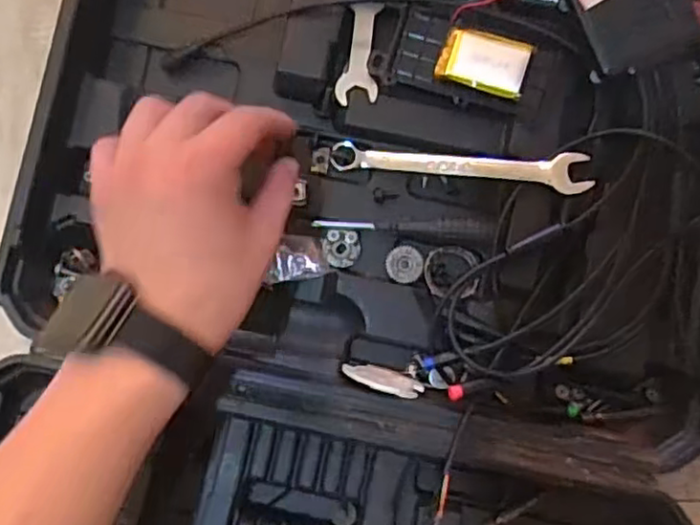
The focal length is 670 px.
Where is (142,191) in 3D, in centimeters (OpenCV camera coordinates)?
(-9.1, -3.1, 29.2)

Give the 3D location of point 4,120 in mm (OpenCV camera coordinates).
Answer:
(-224, -92, 428)

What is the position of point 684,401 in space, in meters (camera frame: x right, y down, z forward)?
(0.196, 0.081, 0.397)

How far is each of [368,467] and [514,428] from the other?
0.288ft

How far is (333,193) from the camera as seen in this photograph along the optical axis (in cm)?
42.1

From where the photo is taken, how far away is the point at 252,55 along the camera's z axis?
422 mm

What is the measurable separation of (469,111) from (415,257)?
0.310 ft

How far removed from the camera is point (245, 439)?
0.393 meters

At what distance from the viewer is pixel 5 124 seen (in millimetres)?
429

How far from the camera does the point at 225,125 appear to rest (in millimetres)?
304

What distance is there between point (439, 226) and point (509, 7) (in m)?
0.136

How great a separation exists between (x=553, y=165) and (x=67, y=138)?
11.35 inches

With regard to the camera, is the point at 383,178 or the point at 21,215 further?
the point at 383,178

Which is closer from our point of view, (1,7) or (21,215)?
(21,215)

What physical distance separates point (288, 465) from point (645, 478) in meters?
0.203

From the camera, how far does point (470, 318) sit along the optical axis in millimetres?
407

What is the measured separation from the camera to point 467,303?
0.412 meters

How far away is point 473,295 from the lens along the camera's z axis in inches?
16.34

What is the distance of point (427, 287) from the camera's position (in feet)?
1.359

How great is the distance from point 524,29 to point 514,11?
12 mm

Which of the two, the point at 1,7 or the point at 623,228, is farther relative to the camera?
the point at 1,7
